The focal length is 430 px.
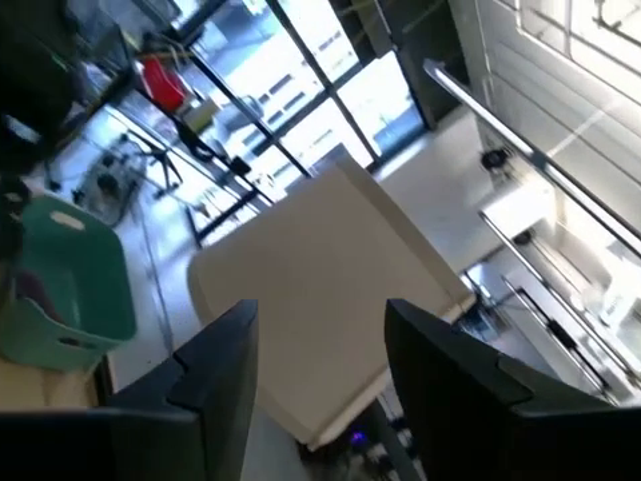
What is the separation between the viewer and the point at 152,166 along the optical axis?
11.873 ft

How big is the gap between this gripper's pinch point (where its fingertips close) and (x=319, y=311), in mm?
283

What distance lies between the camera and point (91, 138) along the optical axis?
292.5 cm

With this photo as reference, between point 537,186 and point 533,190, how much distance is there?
7.9 cm

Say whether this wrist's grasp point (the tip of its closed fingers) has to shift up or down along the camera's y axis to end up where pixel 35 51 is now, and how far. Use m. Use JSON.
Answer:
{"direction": "up", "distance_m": 0.152}

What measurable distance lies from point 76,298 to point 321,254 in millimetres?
603

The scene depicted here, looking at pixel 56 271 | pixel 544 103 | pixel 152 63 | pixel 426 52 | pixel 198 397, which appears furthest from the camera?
pixel 426 52

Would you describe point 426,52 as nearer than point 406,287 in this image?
No

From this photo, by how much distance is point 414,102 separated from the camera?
5.072m

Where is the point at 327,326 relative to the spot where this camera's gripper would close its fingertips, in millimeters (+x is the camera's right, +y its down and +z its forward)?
(4, 58, 279)

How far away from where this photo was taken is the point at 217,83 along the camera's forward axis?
4036 mm

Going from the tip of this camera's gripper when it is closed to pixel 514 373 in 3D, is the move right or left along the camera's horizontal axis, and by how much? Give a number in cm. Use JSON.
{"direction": "right", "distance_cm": 2.8}

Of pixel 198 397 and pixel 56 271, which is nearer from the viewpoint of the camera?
pixel 198 397

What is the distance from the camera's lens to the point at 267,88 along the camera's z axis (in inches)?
169.32

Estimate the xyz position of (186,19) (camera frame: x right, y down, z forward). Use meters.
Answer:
(-1.110, -1.827, 3.479)

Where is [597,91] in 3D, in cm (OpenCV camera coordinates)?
(214.4, -115.8, 350.4)

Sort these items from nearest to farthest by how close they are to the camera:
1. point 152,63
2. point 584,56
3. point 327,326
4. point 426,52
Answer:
point 327,326 → point 152,63 → point 584,56 → point 426,52

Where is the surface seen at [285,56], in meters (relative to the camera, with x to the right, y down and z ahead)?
(-0.346, -1.772, 4.150)

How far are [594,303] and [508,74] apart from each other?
8.338 feet

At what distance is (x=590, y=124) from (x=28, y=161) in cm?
438.1

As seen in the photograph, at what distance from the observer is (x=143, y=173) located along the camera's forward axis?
265.9 centimetres

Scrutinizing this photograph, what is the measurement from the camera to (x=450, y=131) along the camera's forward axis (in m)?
5.315

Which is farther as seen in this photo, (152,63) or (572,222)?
(572,222)

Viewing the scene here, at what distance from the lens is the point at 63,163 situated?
8.123ft

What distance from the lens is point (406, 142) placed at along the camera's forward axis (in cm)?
540.5

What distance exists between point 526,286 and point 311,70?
336.3cm

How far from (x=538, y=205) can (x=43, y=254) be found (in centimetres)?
534.6
